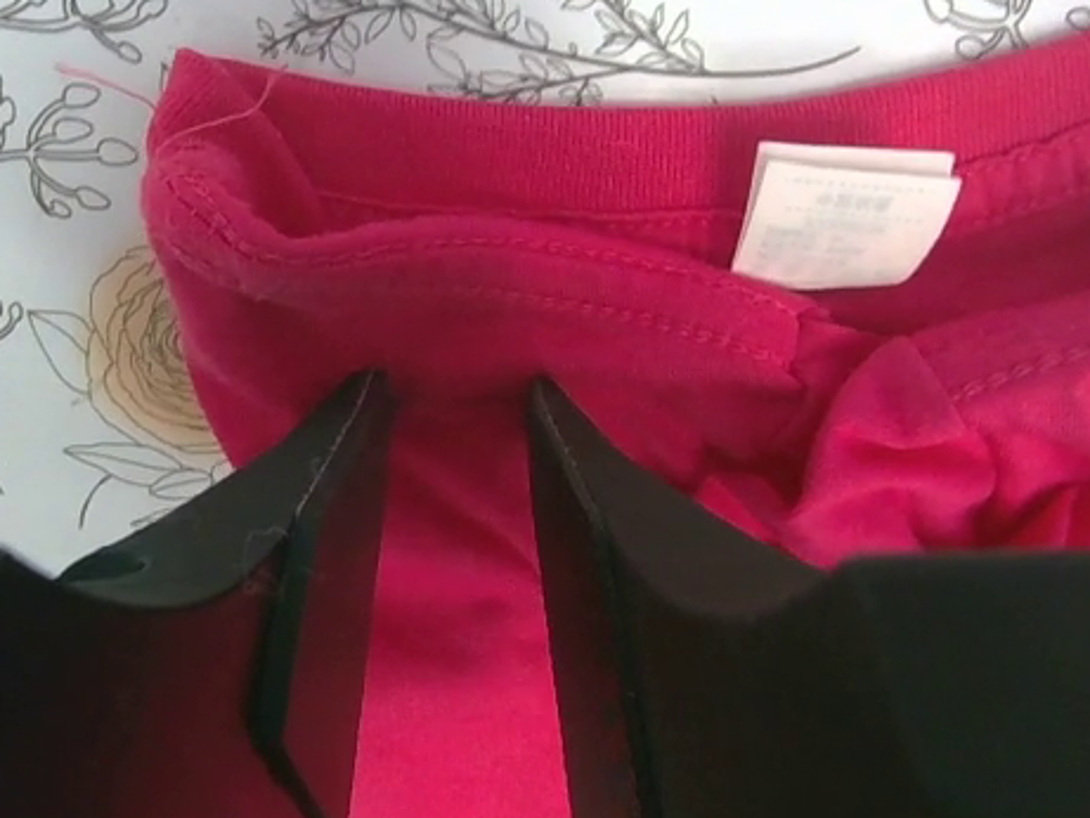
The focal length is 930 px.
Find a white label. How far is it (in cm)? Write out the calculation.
Pixel: (826, 228)
Opposite edges: (747, 219), (938, 236)
Span in the image = √((938 - 747)² + (236 - 219)²) = 192 px
Physical span ≈ 2.8 cm
Depth = focal length · physical span / span in the image = 930 · 2.8 / 192 = 13.6 cm
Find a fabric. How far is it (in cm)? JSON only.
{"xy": [1027, 395], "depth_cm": 12.7}
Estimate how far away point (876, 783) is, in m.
0.031
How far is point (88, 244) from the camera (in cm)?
14.5
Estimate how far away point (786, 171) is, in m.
0.127
